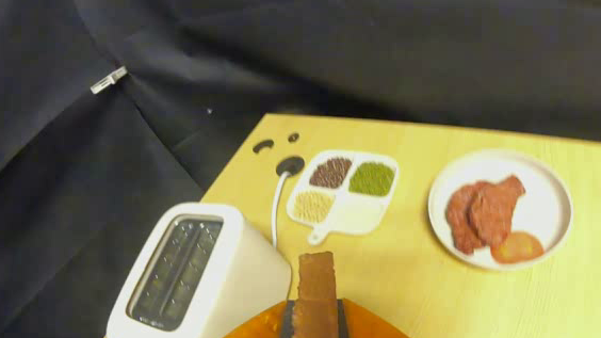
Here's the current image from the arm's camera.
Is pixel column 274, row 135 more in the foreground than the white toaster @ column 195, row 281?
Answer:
no
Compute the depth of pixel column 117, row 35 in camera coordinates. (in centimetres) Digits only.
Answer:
73.0
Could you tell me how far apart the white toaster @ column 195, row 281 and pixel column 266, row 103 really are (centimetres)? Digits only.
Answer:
57.9
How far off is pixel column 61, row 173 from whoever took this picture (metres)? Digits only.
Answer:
0.700
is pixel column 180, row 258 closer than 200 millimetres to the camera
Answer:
no
